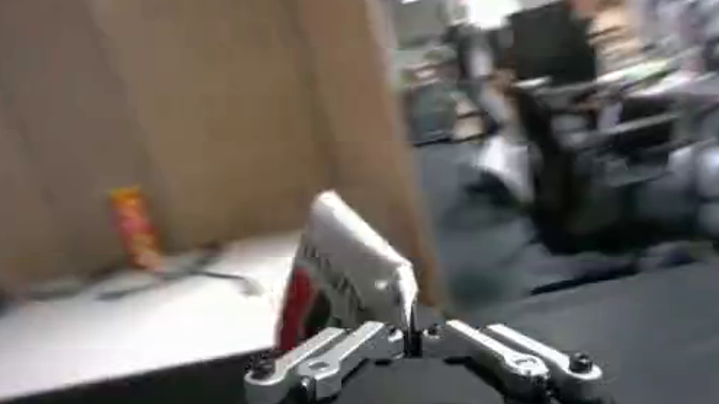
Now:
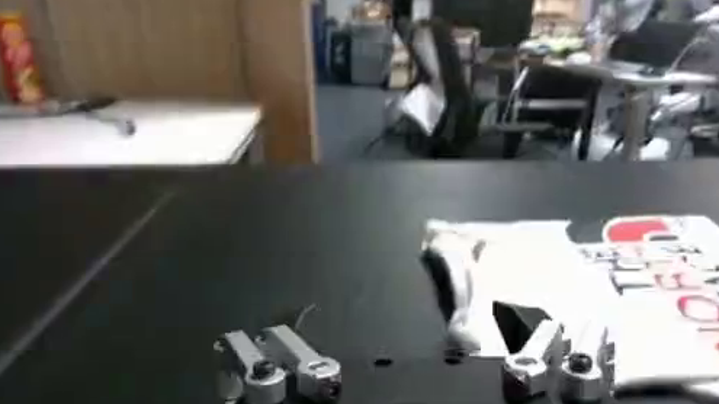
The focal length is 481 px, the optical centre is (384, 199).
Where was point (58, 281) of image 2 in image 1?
out of view
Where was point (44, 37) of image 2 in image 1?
[152, 196]
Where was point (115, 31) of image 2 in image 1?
[213, 175]
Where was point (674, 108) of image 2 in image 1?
out of view
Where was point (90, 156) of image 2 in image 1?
[224, 335]
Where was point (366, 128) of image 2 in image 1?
[447, 190]
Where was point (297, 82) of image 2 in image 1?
[399, 194]
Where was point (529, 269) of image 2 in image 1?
out of view
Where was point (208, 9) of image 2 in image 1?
[294, 134]
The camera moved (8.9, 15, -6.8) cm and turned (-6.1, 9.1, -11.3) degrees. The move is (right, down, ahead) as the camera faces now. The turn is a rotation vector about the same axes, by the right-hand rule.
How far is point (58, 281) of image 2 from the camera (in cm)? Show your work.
Same point in image 1: out of view, so can't triangulate
Depth ≈ 44.0 cm
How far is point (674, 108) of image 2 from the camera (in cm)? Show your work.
Same point in image 1: out of view, so can't triangulate
Depth ≈ 213.0 cm
